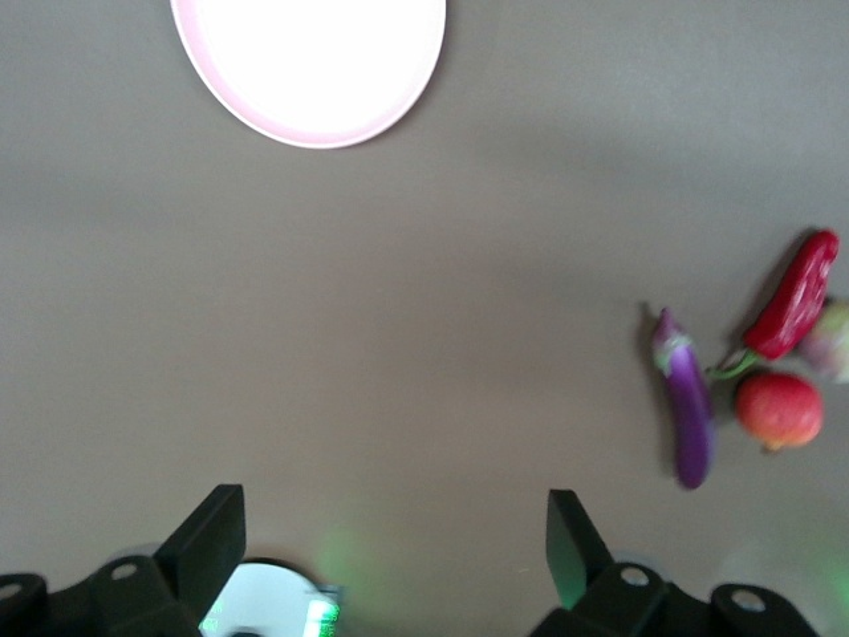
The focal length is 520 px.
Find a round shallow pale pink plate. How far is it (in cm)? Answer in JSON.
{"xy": [320, 73], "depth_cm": 40.9}
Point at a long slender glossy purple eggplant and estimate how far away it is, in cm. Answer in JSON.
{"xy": [677, 361], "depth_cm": 51.2}
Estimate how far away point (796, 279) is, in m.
0.491
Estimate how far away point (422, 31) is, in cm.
39.2
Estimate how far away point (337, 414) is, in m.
0.566
